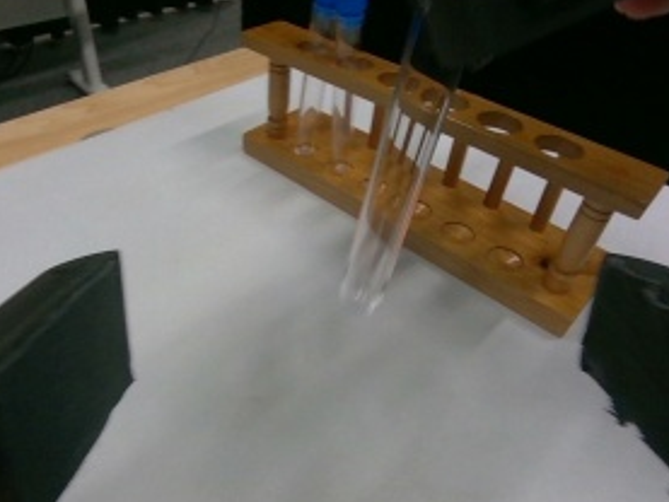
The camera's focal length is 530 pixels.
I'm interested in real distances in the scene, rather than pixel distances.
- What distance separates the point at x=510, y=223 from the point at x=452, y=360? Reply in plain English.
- The distance from the point at x=510, y=223 to the point at x=452, y=360 is 10.4 centimetres.
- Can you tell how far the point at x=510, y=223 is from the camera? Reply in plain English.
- The estimated depth of the point at x=510, y=223 from the camera is 31.7 centimetres.
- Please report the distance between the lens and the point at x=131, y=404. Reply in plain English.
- In this image, the depth of the point at x=131, y=404 is roughly 22.0 centimetres.
